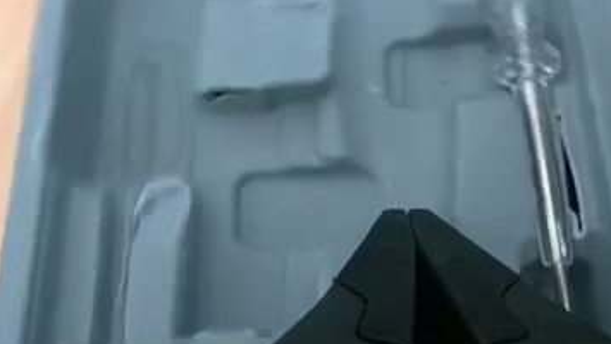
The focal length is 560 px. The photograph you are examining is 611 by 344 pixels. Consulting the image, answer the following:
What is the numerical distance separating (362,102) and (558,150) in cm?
4.6

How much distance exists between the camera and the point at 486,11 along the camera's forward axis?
0.130 meters

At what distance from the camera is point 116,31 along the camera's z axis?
14.3cm

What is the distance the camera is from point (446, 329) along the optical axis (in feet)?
0.248

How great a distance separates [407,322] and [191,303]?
0.231 feet

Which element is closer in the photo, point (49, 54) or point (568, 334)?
point (568, 334)

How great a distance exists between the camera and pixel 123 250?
129 mm

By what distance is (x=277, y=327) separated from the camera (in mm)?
121

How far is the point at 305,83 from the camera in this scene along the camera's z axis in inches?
5.27

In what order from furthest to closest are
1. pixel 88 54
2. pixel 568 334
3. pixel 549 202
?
pixel 88 54
pixel 549 202
pixel 568 334

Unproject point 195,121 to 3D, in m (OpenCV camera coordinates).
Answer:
(-0.026, -0.012, 0.136)

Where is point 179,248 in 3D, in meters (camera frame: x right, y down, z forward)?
(-0.027, 0.017, 0.128)

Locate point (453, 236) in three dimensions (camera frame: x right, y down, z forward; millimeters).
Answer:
(25, 11, 92)

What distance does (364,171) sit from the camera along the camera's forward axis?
0.417 ft

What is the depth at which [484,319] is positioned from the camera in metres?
0.064

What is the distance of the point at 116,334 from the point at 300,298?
0.130ft

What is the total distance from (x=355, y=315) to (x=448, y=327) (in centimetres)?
1.7

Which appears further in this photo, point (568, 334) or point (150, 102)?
point (150, 102)

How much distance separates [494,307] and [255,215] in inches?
2.79

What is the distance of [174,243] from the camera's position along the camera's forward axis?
0.128 m

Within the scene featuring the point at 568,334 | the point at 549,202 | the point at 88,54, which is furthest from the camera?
the point at 88,54

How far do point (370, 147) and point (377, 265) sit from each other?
0.171ft

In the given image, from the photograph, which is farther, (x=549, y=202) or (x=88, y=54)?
(x=88, y=54)
